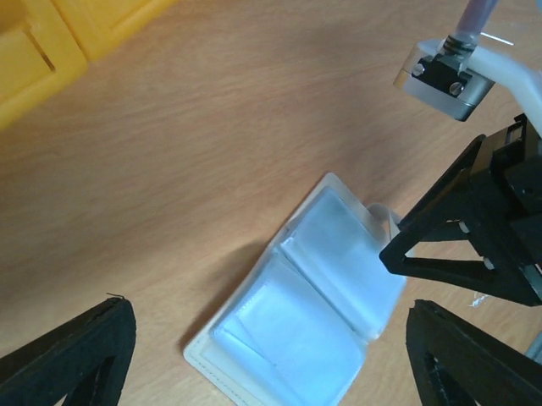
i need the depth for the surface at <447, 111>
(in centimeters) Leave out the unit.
15.5
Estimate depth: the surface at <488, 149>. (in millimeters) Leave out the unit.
163
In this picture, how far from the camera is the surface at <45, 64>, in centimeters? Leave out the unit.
14.2
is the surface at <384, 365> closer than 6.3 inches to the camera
no
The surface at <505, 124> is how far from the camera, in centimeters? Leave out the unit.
37.4
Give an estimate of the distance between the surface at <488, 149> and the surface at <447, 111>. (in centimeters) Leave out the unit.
3.1
